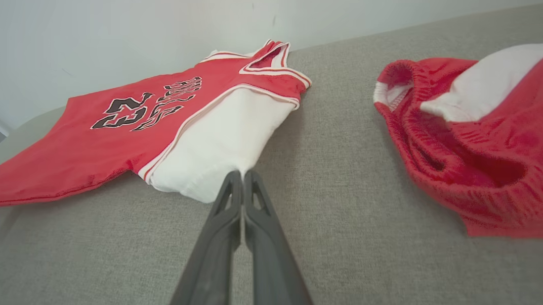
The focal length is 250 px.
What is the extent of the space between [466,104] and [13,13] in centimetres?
83.1

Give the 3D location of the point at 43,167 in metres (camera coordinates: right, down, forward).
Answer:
(-0.269, 0.018, 0.265)

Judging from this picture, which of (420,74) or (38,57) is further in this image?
(38,57)

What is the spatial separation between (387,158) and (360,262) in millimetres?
77

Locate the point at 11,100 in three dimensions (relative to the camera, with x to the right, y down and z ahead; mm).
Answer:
(-816, -164, 685)

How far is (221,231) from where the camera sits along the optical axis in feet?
0.234

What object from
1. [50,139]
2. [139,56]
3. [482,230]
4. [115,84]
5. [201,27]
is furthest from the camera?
[115,84]

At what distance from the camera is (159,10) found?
1.530 feet

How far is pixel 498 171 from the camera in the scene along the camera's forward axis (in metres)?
0.122

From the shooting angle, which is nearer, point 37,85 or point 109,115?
point 109,115

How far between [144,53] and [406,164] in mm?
580

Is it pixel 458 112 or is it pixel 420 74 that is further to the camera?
pixel 420 74

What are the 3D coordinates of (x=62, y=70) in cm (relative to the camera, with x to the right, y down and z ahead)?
(-54.7, -21.5, 59.1)

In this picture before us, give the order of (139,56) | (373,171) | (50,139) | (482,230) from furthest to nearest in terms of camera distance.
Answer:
(139,56)
(50,139)
(373,171)
(482,230)

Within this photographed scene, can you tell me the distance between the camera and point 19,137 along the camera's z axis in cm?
42.0

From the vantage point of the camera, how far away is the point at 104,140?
27.9cm

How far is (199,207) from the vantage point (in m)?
0.192

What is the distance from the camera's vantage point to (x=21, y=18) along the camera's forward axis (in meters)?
0.493

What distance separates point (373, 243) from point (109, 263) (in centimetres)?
19.1

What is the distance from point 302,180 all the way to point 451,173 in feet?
0.293

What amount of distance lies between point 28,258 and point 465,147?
350 mm

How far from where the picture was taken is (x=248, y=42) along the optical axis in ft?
1.645

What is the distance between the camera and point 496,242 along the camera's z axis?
0.136 m
